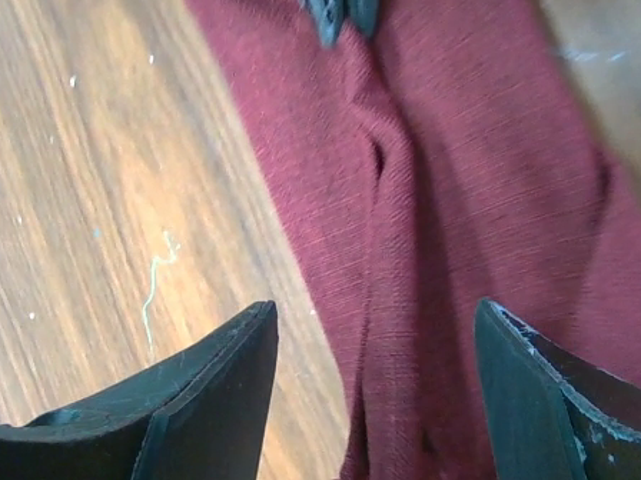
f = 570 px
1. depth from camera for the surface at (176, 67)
22.1 centimeters.
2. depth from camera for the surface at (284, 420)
22.6 centimeters.
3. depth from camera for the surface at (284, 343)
21.9 centimeters.
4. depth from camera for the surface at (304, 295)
21.0 centimeters.
